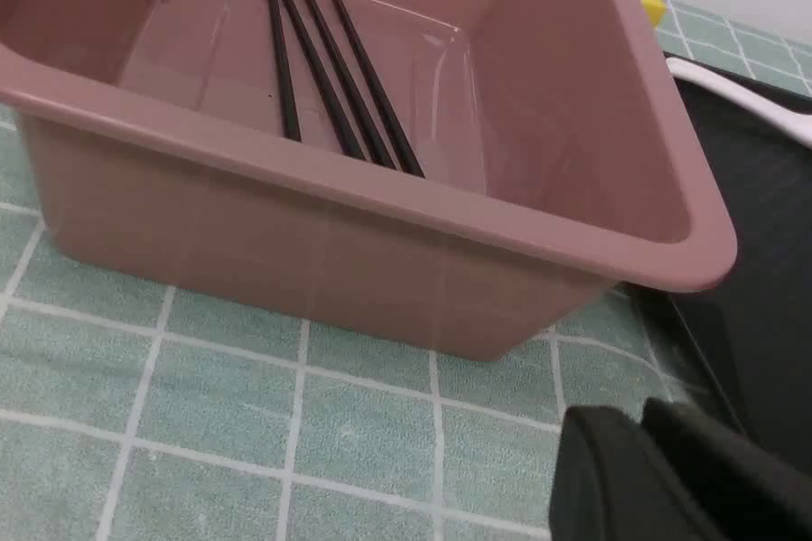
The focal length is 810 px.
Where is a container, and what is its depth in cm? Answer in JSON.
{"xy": [321, 172], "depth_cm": 20.1}
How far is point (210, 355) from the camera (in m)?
0.263
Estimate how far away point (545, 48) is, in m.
0.370
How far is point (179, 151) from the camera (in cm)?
19.5
